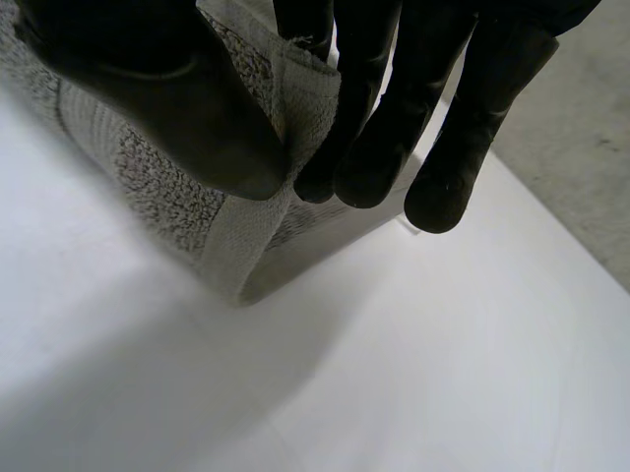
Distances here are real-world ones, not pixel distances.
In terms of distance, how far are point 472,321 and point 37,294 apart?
27.5 cm

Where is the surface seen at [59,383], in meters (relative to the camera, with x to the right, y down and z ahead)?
(-0.092, 0.055, 0.140)

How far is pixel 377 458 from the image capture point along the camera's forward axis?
0.618 feet

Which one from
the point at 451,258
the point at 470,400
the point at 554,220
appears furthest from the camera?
the point at 554,220

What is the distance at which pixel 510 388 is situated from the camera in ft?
0.90

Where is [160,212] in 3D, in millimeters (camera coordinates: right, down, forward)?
(-71, -9, 183)

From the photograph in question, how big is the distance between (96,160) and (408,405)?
0.21 m

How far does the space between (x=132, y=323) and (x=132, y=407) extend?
1.35 inches

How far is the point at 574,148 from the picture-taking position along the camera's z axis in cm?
52.9

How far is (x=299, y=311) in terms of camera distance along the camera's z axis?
0.704ft

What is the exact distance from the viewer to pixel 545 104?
0.53 m

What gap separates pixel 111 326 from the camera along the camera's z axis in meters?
0.16

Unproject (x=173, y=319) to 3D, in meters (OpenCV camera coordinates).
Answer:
(-0.062, 0.039, 0.175)

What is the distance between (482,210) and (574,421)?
21.5 centimetres

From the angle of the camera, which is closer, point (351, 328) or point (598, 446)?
point (351, 328)

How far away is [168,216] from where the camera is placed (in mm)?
182

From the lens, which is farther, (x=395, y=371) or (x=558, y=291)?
(x=558, y=291)

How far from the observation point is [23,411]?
0.427 feet

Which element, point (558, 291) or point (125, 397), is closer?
point (125, 397)

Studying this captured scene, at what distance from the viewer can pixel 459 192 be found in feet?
0.34

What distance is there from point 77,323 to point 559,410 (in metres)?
0.33

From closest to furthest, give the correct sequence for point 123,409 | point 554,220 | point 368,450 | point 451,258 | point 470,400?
1. point 123,409
2. point 368,450
3. point 470,400
4. point 451,258
5. point 554,220

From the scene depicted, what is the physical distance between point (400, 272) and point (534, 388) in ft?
0.45
